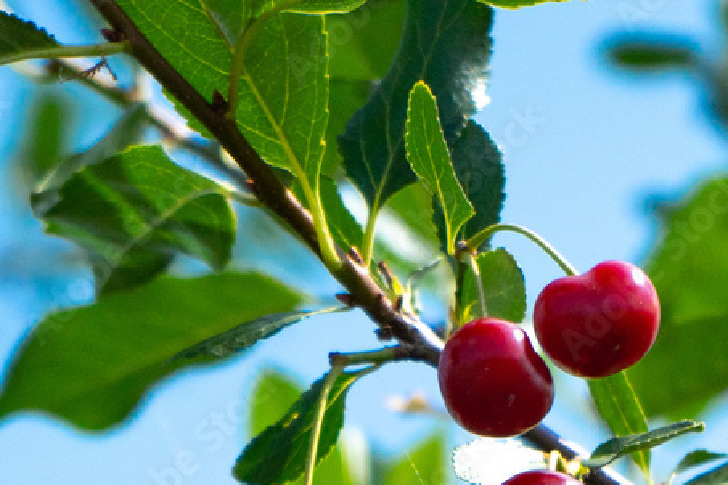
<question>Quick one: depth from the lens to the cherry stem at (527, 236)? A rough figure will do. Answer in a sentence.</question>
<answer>In this image, the depth of the cherry stem at (527, 236) is roughly 12in.</answer>
